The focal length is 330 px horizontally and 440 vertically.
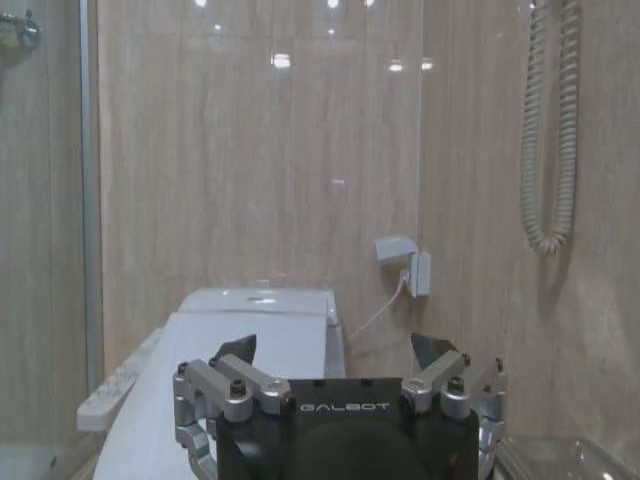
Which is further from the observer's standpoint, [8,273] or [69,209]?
[69,209]

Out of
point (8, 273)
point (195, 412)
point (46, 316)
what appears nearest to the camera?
point (195, 412)

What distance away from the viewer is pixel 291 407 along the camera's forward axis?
12.8 cm

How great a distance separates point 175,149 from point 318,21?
56.2 cm

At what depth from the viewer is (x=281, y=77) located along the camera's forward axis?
1.039 meters

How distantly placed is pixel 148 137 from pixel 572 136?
1.130m

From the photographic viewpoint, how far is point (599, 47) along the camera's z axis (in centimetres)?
36.7

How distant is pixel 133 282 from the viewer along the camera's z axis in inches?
43.42

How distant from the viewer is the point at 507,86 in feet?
1.827

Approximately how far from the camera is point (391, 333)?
107.7 cm

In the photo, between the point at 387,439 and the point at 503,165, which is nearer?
the point at 387,439

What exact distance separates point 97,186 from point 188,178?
309mm

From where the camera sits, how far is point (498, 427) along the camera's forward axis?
0.504 ft

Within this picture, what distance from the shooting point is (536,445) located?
35.5cm

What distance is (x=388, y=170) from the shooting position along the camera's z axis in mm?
1063

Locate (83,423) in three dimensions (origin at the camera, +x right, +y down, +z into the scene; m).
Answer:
(-0.450, 0.251, 0.599)

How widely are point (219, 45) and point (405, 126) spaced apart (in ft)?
2.064

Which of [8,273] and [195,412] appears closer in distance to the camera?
[195,412]

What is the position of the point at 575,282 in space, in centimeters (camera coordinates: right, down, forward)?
(30.3, 3.4, 38.6)

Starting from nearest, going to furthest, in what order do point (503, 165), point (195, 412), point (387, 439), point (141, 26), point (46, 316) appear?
1. point (387, 439)
2. point (195, 412)
3. point (503, 165)
4. point (46, 316)
5. point (141, 26)

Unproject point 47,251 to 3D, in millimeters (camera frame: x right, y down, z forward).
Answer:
(-820, 14, 949)

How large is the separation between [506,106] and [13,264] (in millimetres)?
1191

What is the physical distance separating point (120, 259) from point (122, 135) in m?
0.314
